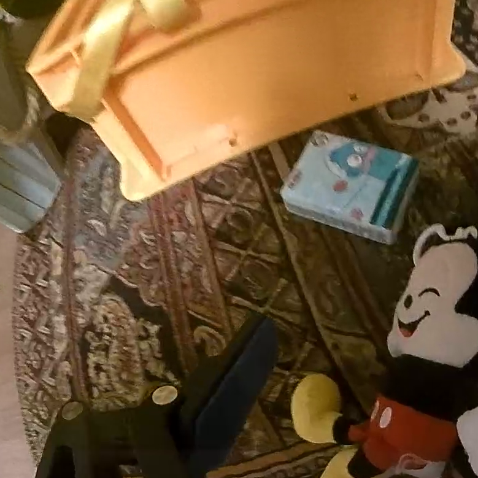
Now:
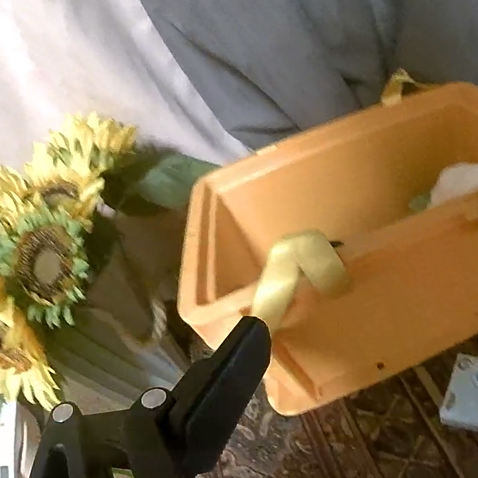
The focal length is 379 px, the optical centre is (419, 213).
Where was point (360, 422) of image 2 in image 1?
[205, 208]
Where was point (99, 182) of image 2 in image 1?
out of view
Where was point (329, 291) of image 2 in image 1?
[163, 23]
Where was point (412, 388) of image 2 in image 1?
[264, 171]
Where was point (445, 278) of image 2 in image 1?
[306, 35]
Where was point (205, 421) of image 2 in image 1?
on the gripper
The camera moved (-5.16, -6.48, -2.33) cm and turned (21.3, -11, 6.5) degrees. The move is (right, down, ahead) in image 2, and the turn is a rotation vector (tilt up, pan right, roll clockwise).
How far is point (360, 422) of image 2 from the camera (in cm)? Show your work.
Same point in image 1: (205, 208)
Lens distortion: too large to triangulate
Depth ≈ 26.3 cm
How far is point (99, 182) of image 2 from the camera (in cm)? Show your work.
Same point in image 1: out of view, so can't triangulate
Depth ≈ 18.4 cm
